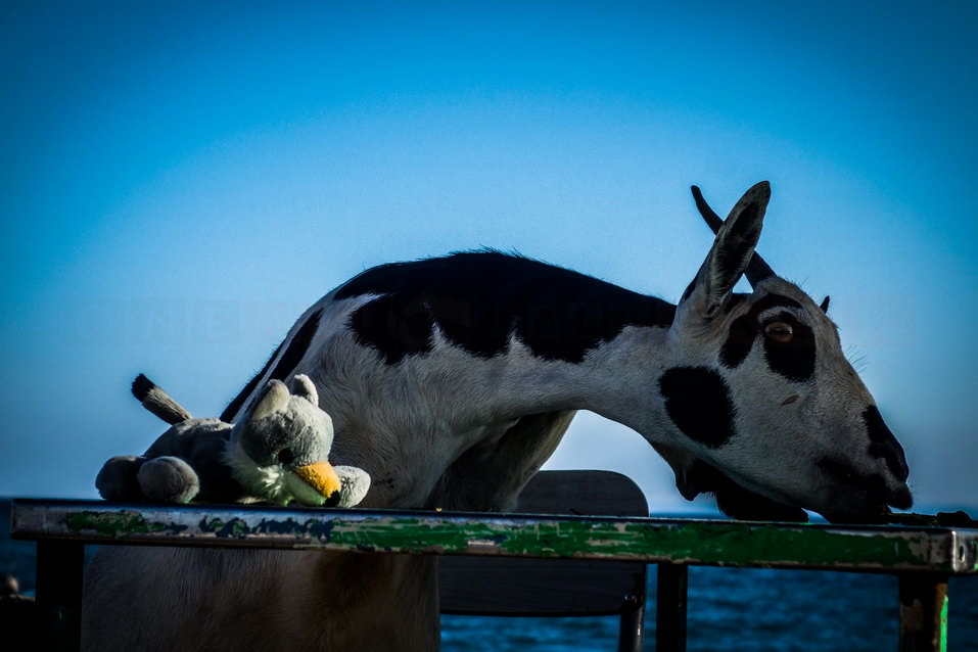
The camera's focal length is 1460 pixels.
In camera coordinates, the plush toy at pixel x=238, y=454 has a depth of 4.0ft.
The point at x=592, y=394 is at a depth of 5.3ft.
The distance between the lens and the point at x=472, y=363 is 5.3ft.
The distance between the lens and the point at x=411, y=308 is 5.4ft.
The photo places the point at x=879, y=477 at a depth of 5.0ft.
